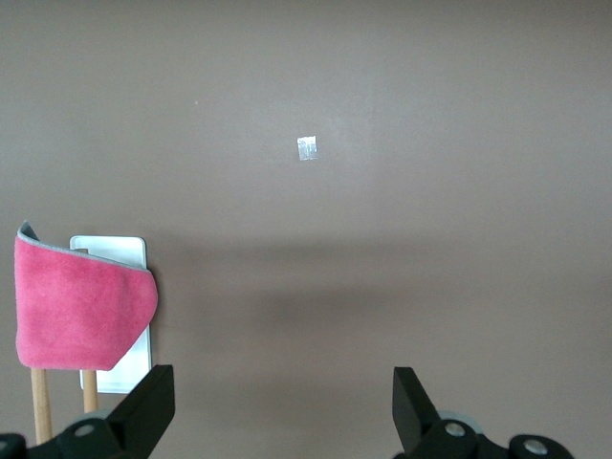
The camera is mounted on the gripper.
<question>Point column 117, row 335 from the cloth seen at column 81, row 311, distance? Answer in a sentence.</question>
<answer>The segment joining point column 117, row 335 and the cloth seen at column 81, row 311 has a length of 5.6 cm.</answer>
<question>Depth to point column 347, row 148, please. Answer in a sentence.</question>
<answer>Point column 347, row 148 sits 50.2 cm from the camera.</answer>
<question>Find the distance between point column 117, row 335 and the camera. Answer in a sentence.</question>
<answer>From the lens, point column 117, row 335 is about 45.9 cm away.</answer>
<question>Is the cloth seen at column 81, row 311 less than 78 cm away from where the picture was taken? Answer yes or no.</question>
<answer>Yes.</answer>
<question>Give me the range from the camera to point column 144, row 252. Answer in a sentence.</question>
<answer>The camera is separated from point column 144, row 252 by 52.8 cm.</answer>
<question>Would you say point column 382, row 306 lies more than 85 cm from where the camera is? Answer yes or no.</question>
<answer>No.</answer>
